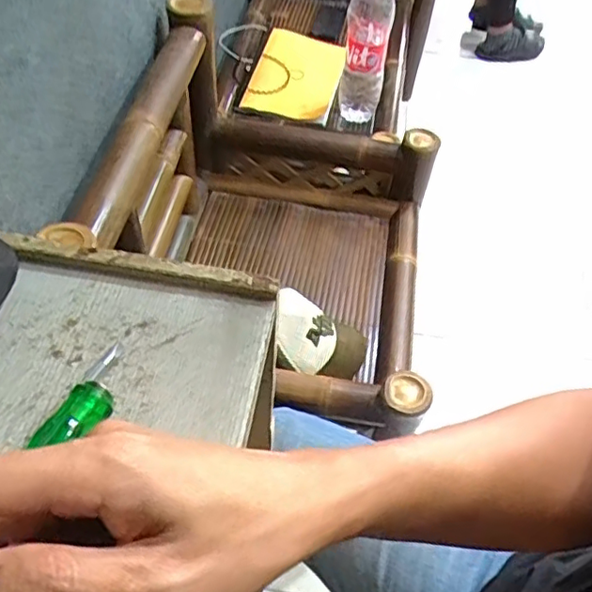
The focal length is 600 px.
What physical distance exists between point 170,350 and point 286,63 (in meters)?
0.95

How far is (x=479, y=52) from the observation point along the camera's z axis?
162.3 centimetres

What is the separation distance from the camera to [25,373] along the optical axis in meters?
0.31

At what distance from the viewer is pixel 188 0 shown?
0.84 metres

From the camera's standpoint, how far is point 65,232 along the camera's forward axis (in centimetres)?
64.9

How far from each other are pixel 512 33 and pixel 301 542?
1.57 m

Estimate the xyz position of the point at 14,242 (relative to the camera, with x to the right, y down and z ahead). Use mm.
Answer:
(-163, -31, 346)

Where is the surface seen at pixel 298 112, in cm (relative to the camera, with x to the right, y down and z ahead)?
(0.5, -35.4, 115.1)

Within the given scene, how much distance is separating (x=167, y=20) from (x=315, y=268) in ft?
1.48

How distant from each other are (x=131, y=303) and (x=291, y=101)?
35.35 inches

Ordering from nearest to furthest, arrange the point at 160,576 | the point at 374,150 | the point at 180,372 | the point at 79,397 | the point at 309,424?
the point at 160,576, the point at 79,397, the point at 180,372, the point at 309,424, the point at 374,150

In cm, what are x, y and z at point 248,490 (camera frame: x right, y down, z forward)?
(-1.8, 7.2, 22.2)

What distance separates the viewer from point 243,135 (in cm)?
106.9

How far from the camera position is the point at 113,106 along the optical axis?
31.80 inches

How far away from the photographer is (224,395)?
0.31 m

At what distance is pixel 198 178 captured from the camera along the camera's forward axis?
107.7 centimetres

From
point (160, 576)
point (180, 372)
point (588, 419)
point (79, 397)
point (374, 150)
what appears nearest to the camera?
point (160, 576)

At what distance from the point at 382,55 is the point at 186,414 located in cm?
88.0

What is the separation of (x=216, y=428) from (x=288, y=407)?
48.8cm

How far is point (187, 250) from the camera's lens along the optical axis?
1.03 metres

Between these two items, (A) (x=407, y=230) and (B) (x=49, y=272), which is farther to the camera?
(A) (x=407, y=230)

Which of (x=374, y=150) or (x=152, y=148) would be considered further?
(x=374, y=150)

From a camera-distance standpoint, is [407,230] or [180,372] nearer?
[180,372]
